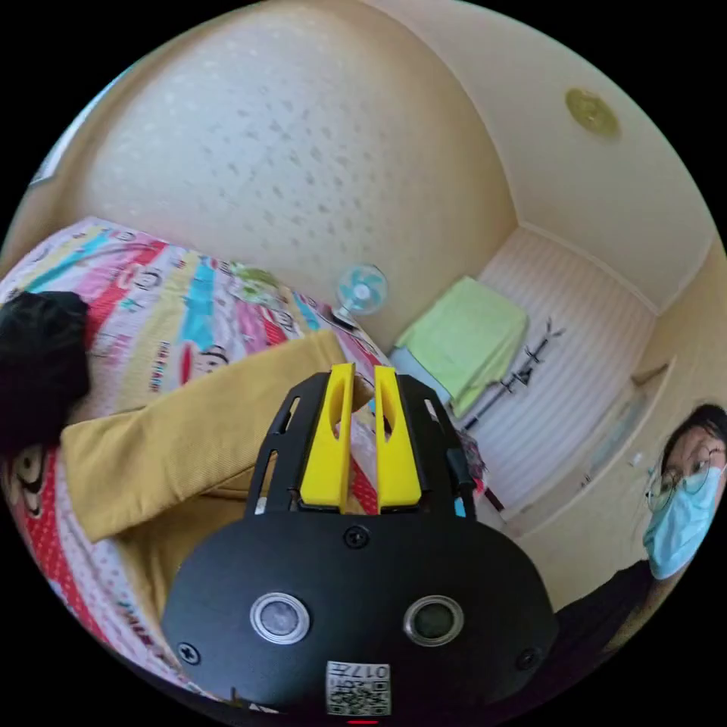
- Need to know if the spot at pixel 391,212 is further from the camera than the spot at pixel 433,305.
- nope
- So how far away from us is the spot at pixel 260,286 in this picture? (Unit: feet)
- around 3.2 ft
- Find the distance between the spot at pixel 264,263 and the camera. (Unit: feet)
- around 3.9 ft
